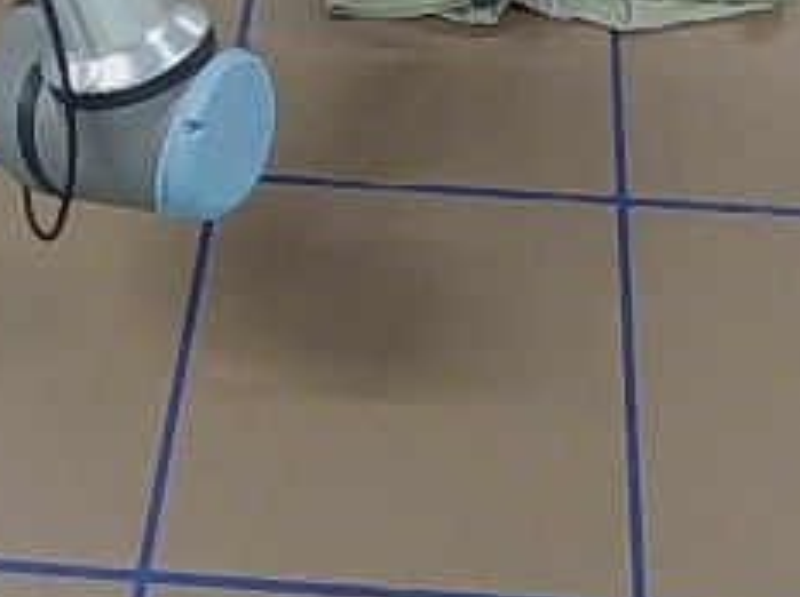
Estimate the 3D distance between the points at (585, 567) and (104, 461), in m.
0.412
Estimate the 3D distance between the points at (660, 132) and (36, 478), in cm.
68.8
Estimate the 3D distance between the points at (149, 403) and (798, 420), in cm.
56.7
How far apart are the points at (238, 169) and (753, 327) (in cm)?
54.5
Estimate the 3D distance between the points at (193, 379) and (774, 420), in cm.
50.9
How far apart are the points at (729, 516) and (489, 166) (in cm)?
41.0
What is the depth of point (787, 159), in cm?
126.8
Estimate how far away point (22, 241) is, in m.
1.207
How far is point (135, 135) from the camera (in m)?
0.815
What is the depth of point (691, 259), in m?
1.201
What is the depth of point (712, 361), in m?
1.134
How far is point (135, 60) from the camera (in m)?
0.795
